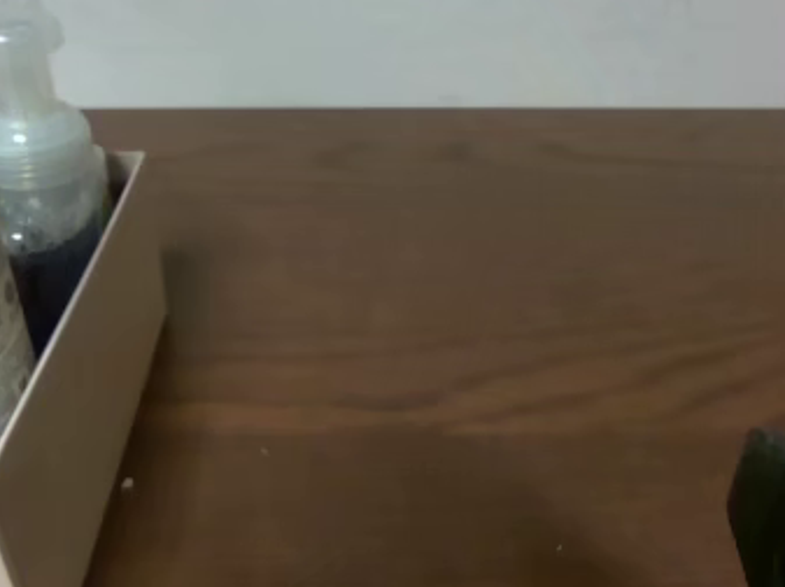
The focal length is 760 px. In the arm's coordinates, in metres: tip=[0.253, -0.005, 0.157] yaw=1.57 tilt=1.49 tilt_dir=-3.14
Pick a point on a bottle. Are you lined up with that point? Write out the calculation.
Bottle: at (33, 143)
Spot straight below the gripper: below the image
Error right in the image: about -0.120 m
Error up in the image: about 0.185 m
Image right, in the arm's axes = (cos(yaw), sin(yaw)) = (cos(1.57), sin(1.57)) = (0.001, 1.000)
Image up, in the arm's axes = (-sin(yaw), cos(yaw)) = (-1.000, 0.001)
Move = error right * image right + error up * image up = -0.120 * (0.001, 1.000) + 0.185 * (-1.000, 0.001) = (-0.185, -0.120) m
New position = tip + move = (0.253, -0.005) + (-0.185, -0.120) = (0.068, -0.125) m
Distance to move = sqrt((-0.185)^2 + (-0.120)^2) = 0.221 m
Lined up (within 0.02 m)? 0.221 >= 0.02, so no
